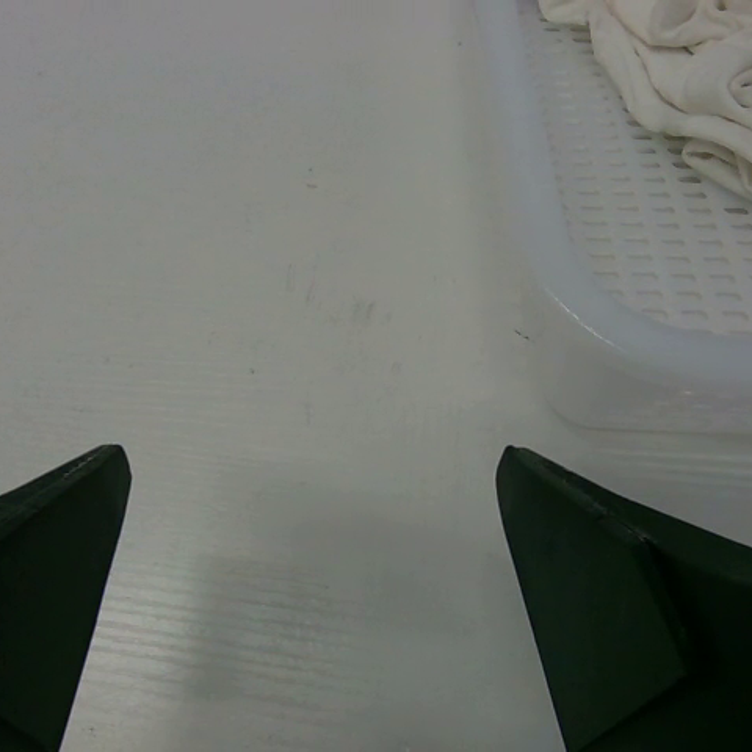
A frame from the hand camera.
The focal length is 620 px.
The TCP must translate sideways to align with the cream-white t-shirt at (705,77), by 0.179 m to the right.
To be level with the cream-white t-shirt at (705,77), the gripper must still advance 0.202 m.
